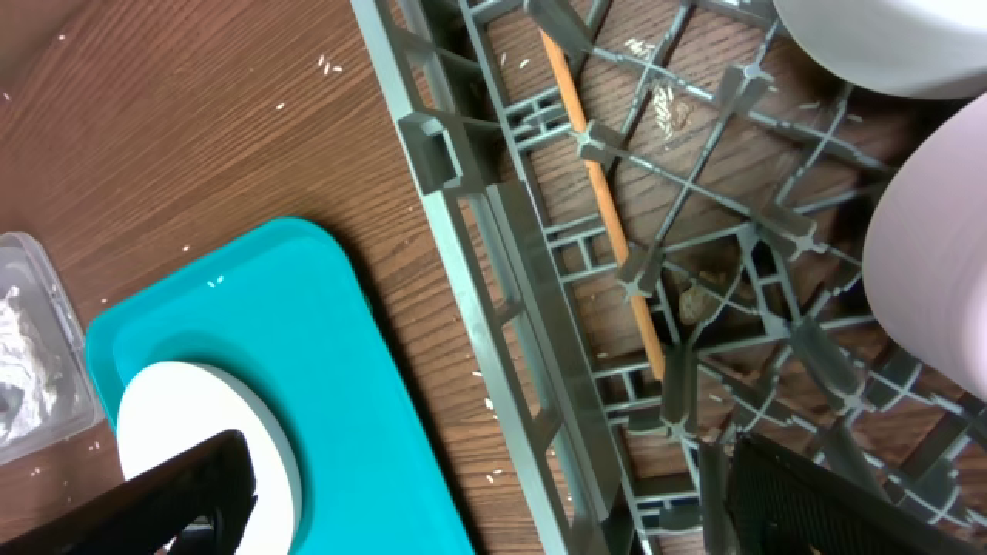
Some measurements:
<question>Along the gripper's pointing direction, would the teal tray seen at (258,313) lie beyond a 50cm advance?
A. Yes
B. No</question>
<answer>B</answer>
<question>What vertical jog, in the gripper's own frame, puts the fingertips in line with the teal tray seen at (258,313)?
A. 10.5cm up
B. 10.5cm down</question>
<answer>B</answer>
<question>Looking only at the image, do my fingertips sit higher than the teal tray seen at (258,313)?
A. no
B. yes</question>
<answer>A</answer>
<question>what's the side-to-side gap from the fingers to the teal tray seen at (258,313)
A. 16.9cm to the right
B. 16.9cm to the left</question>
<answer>B</answer>
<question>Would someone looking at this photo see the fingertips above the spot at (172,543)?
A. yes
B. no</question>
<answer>A</answer>
